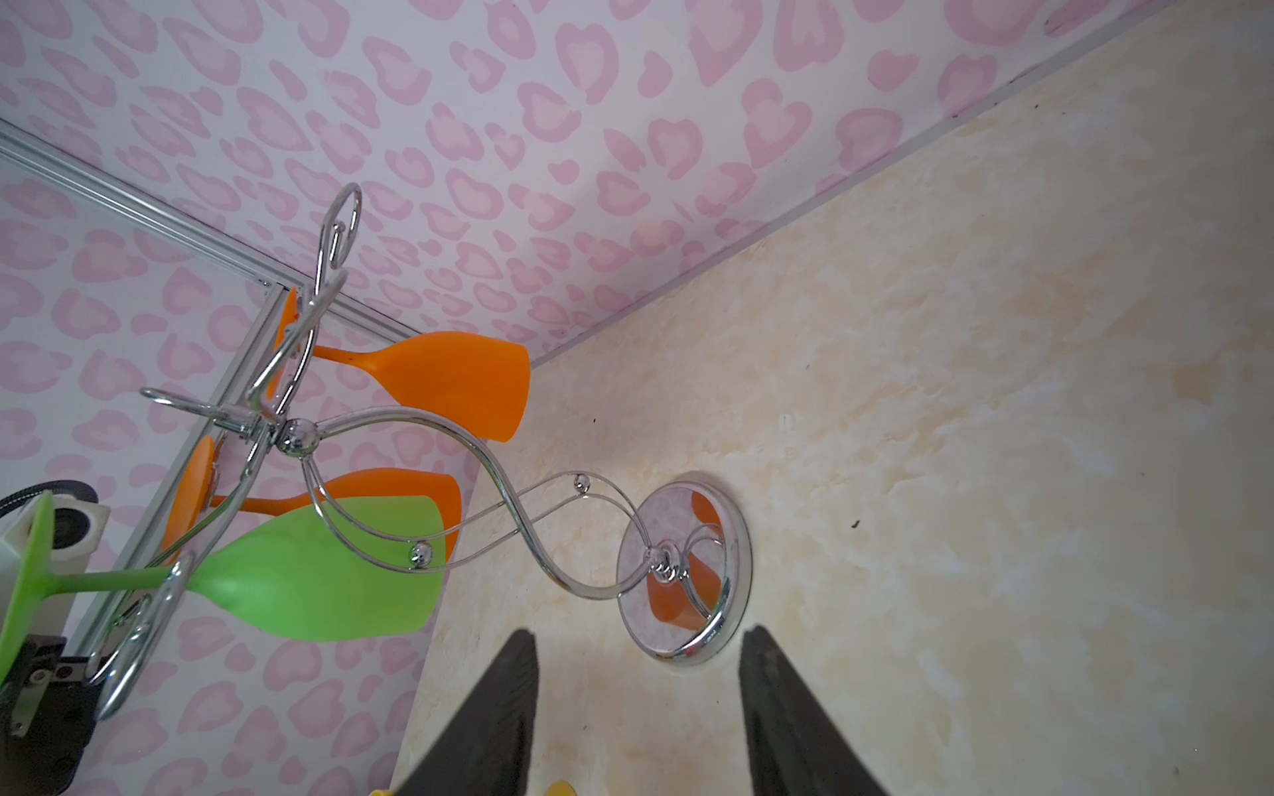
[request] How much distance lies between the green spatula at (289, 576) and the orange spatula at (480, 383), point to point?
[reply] 15.9 cm
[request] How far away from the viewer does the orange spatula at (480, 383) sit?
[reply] 34.2 cm
